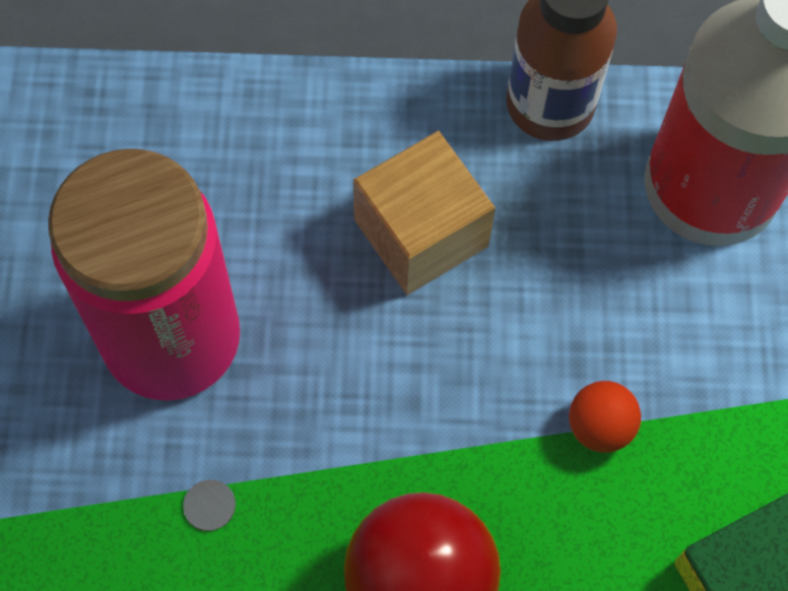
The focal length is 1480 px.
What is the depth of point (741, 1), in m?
0.635
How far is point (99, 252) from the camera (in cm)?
56.9
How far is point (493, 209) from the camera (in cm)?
68.0
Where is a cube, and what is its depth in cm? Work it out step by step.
Location: (423, 212)
Edges: (391, 157), (456, 265)
Size in pixels = √((456 − 391)² + (265 − 157)²) = 126 px
Physical size ≈ 6.3 cm
Distance from the camera = focal length × physical size ÷ size in pixels = 1480 × 6.3 ÷ 126 = 74.0 cm
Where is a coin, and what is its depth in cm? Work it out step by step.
Location: (209, 505)
Edges: (183, 505), (234, 505)
Size in pixels = 234 − 183 = 51 px
Physical size ≈ 2.3 cm
Distance from the camera = focal length × physical size ÷ size in pixels = 1480 × 2.3 ÷ 51 = 66.7 cm
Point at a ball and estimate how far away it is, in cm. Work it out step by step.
Location: (605, 417)
Edges: (569, 416), (640, 416)
Size in pixels = 640 − 569 = 71 px
Physical size ≈ 3.2 cm
Distance from the camera = focal length × physical size ÷ size in pixels = 1480 × 3.2 ÷ 71 = 66.7 cm
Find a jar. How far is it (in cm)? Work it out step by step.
Location: (146, 272)
Edges: (77, 309), (219, 238)
Size in pixels = √((219 − 77)² + (309 − 238)²) = 159 px
Physical size ≈ 6.4 cm
Distance from the camera = focal length × physical size ÷ size in pixels = 1480 × 6.4 ÷ 159 = 59.6 cm
